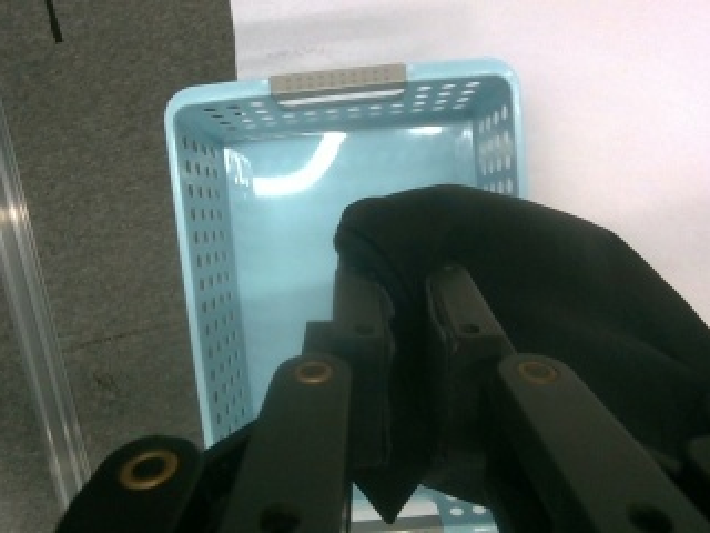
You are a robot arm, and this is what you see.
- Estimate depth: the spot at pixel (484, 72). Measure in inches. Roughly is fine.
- 11 inches
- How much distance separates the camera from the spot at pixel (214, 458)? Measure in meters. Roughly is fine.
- 0.06 meters
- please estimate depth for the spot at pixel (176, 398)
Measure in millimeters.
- 1062 millimeters
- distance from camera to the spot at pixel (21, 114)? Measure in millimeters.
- 1001 millimeters
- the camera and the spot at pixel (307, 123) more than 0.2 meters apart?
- yes
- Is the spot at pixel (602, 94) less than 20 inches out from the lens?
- yes
